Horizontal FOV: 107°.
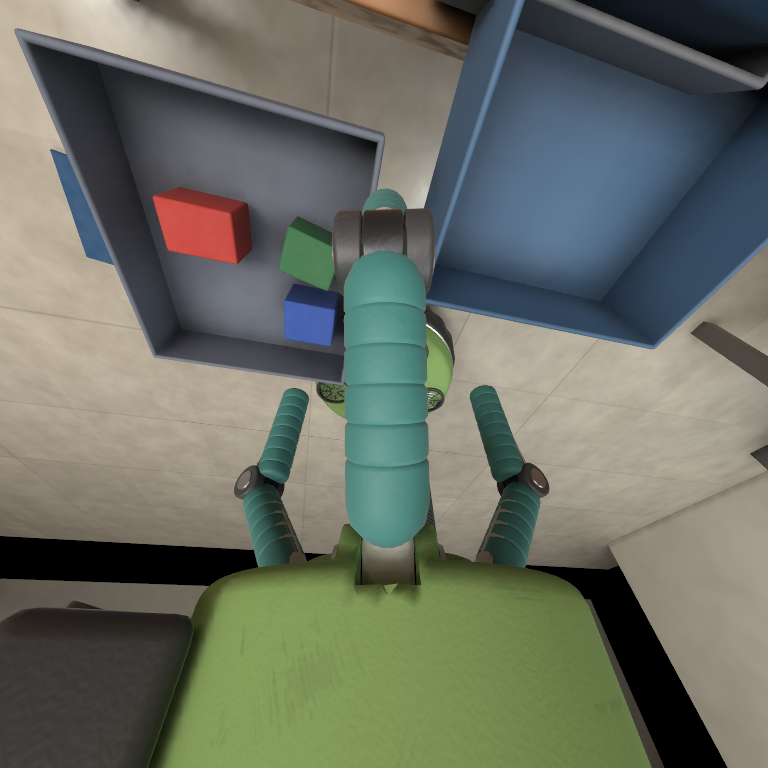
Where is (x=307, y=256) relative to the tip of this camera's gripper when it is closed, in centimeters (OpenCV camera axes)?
(-6.1, -8.3, 8.5)

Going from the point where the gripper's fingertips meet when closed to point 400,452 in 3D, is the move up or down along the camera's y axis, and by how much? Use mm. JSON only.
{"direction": "down", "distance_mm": 25}

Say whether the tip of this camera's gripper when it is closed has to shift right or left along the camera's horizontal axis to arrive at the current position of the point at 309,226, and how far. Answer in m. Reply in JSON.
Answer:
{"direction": "left", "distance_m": 0.060}

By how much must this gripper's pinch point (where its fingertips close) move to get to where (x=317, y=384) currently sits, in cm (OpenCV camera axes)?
(-24.9, 1.7, 91.5)

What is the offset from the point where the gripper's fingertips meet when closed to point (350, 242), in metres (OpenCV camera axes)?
(-0.007, -0.007, -0.089)

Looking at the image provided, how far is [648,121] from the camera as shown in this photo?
7.47 inches

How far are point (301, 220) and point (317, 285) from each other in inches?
1.94

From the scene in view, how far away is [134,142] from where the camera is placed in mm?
194

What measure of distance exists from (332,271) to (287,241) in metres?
0.038

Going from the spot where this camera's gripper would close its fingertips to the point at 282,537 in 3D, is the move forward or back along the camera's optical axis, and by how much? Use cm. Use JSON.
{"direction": "back", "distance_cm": 3.8}

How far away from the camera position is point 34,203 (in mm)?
852

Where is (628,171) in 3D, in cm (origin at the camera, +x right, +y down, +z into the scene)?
(18.1, -15.7, 20.8)

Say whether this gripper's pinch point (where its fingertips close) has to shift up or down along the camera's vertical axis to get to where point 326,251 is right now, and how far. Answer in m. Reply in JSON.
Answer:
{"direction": "up", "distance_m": 0.086}

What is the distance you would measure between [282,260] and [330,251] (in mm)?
39

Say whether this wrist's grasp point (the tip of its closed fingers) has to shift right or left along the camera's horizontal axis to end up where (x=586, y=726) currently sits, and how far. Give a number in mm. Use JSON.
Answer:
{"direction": "right", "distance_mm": 22}

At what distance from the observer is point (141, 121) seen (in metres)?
0.187

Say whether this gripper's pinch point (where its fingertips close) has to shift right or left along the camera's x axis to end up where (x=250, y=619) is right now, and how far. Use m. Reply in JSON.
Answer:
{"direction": "left", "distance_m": 0.020}

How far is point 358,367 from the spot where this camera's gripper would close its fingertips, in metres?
0.091

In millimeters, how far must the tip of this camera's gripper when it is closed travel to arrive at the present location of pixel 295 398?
53

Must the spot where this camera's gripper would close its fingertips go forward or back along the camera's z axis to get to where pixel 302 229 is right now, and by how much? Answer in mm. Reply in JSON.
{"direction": "forward", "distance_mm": 77}
